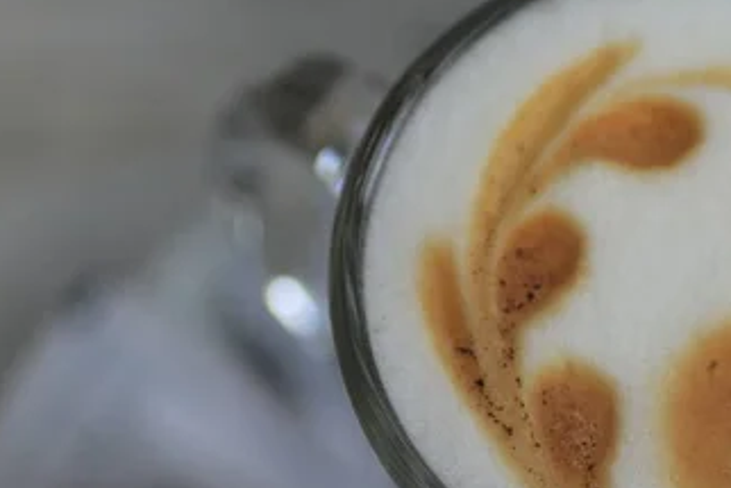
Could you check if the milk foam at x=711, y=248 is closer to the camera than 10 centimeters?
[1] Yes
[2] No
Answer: [2]
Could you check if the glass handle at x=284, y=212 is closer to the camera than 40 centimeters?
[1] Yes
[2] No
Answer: [1]
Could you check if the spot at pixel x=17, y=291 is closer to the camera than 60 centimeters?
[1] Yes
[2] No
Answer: [1]
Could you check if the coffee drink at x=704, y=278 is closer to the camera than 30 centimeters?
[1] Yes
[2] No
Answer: [1]
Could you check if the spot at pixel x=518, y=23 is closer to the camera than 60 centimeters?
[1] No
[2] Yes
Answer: [2]
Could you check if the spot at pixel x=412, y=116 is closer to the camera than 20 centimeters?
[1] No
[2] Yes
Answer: [1]
